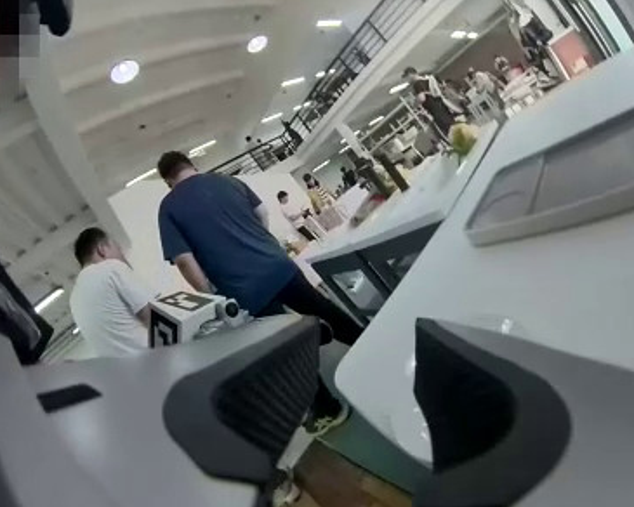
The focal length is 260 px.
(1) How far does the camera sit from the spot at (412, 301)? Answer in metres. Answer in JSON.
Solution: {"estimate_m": 0.39}
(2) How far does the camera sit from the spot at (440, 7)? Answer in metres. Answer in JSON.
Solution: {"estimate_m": 3.53}
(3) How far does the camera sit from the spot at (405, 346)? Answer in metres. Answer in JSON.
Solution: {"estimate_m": 0.33}
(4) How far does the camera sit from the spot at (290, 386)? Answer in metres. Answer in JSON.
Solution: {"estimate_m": 0.09}
